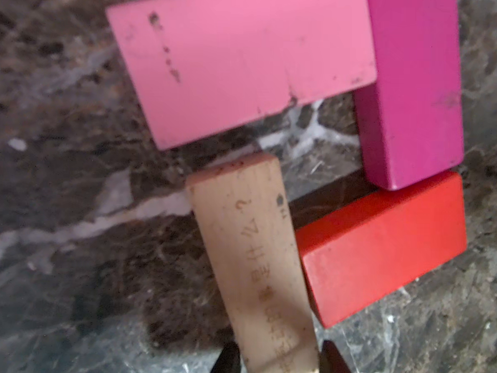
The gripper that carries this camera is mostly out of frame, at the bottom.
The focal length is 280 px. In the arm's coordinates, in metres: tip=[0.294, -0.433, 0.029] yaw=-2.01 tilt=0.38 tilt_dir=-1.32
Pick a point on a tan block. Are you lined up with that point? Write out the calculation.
Tan block: at (251, 266)
Where the gripper would land: (276, 356)
Gap right in the picture ≈ -0.009 m
Gap up in the picture ≈ 0.034 m
Picture right, in the arm's axes = (cos(yaw), sin(yaw)) = (cos(-2.01), sin(-2.01)) = (-0.425, -0.905)
Picture up, in the arm's axes = (-sin(yaw), cos(yaw)) = (0.905, -0.425)
Move = gap right × picture right + gap up × picture up = -0.009 × (-0.425, -0.905) + 0.034 × (0.905, -0.425) = (0.035, -0.006) m
New position = tip + move = (0.294, -0.433) + (0.035, -0.006) = (0.329, -0.439) m
Length of the move = √(0.035² + (-0.006)²) = 0.036 m
Lined up (within 0.02 m)? 0.036 ≥ 0.02, so no
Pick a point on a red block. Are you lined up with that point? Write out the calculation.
Red block: at (381, 249)
Where the gripper would land: (276, 356)
Gap right in the picture ≈ 0.035 m
Gap up in the picture ≈ 0.034 m
Picture right, in the arm's axes = (cos(yaw), sin(yaw)) = (cos(-2.01), sin(-2.01)) = (-0.425, -0.905)
Picture up, in the arm's axes = (-sin(yaw), cos(yaw)) = (0.905, -0.425)
Move = gap right × picture right + gap up × picture up = 0.035 × (-0.425, -0.905) + 0.034 × (0.905, -0.425) = (0.016, -0.046) m
New position = tip + move = (0.294, -0.433) + (0.016, -0.046) = (0.310, -0.479) m
Length of the move = √(0.016² + (-0.046)²) = 0.049 m
Lined up (within 0.02 m)? 0.049 ≥ 0.02, so no
